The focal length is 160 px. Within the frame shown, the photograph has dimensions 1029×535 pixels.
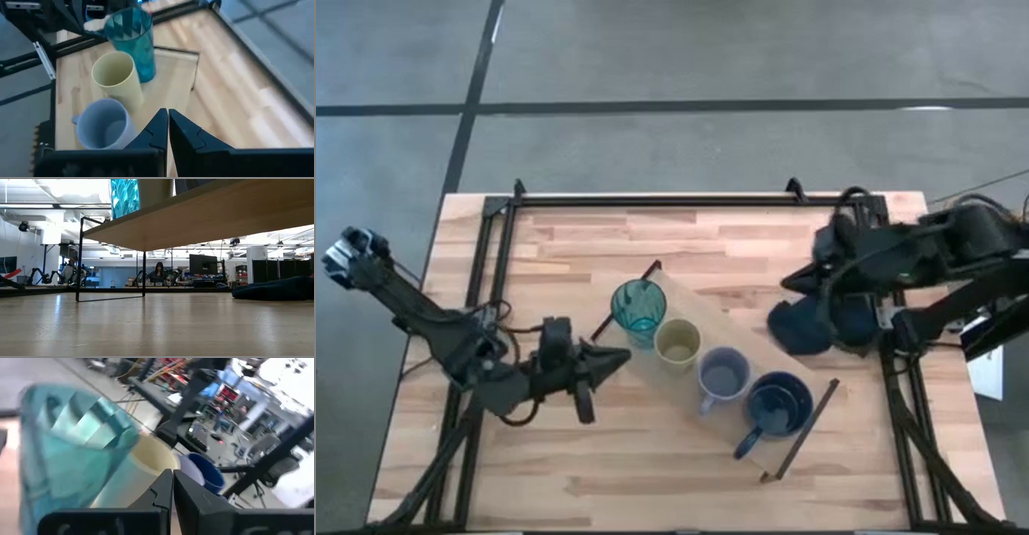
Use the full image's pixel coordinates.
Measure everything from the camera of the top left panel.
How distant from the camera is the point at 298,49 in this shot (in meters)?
1.636

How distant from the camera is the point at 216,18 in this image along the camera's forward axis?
71.3cm

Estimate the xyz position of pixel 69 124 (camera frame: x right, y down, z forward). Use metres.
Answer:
(-0.292, 0.123, 0.537)

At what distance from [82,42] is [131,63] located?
0.532 meters

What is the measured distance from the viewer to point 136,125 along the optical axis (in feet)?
1.164

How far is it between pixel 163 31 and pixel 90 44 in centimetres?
33.1

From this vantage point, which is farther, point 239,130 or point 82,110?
point 82,110

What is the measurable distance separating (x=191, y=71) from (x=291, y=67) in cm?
167.3

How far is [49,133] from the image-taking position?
521 mm

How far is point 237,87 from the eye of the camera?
0.529 m

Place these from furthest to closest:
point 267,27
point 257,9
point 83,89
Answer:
point 257,9, point 267,27, point 83,89

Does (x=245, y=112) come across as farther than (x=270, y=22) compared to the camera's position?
No

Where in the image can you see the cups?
(118, 79)

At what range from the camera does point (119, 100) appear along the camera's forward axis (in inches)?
11.98

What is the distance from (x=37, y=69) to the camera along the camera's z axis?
2.413 ft

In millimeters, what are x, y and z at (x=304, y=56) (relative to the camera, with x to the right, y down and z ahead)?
(1489, -325, 1594)

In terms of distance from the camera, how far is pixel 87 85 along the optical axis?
0.612m

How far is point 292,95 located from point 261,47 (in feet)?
4.926
